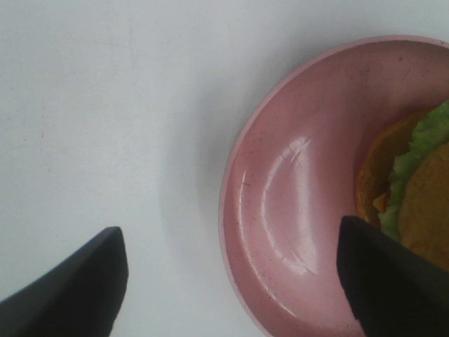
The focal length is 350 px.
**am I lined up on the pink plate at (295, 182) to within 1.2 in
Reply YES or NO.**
NO

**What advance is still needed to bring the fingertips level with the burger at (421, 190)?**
Approx. 1.9 in

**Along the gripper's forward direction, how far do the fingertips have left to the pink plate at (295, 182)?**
Approx. 4.2 in

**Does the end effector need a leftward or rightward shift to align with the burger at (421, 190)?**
Right

